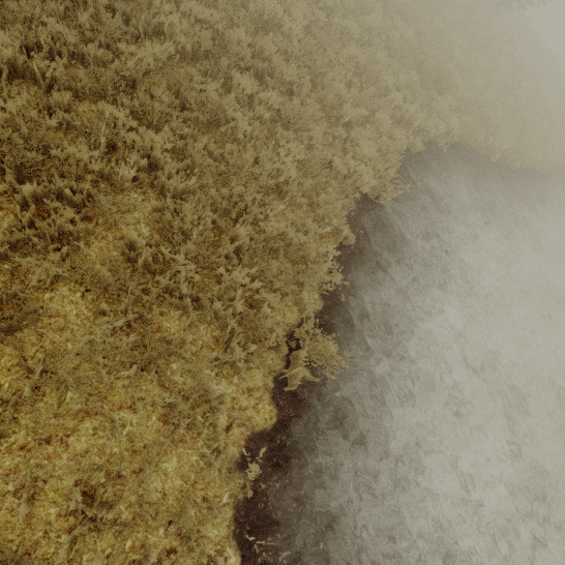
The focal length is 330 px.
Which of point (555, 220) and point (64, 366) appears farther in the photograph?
point (555, 220)

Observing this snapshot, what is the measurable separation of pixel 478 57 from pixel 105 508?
1953 cm

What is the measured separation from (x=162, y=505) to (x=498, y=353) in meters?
7.15

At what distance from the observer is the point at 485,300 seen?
26.0 feet

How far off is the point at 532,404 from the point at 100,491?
816cm

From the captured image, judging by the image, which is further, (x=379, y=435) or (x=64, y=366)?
(x=379, y=435)

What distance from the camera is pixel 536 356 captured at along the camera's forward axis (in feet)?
26.5

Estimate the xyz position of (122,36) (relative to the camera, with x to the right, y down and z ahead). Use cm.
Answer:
(-257, -395, 509)

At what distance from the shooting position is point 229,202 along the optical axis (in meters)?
4.90

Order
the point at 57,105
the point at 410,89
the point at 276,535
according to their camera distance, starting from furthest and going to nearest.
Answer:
the point at 410,89
the point at 57,105
the point at 276,535

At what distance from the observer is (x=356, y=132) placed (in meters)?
7.05

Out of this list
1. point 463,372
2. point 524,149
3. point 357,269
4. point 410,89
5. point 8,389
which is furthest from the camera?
point 524,149

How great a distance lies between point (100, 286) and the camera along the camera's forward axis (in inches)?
136

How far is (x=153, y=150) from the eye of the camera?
444cm

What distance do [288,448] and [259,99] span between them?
580cm

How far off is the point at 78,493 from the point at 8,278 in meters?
2.12

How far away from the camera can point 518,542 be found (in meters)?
5.59

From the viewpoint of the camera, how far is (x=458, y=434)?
19.1 feet

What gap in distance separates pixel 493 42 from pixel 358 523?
21689 mm

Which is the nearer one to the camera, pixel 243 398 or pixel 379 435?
pixel 243 398

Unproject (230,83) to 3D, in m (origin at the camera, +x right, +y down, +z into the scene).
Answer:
(-1.02, -3.86, 6.23)

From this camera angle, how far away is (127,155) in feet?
14.9

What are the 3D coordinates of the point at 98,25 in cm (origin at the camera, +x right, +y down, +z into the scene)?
(-279, -391, 480)
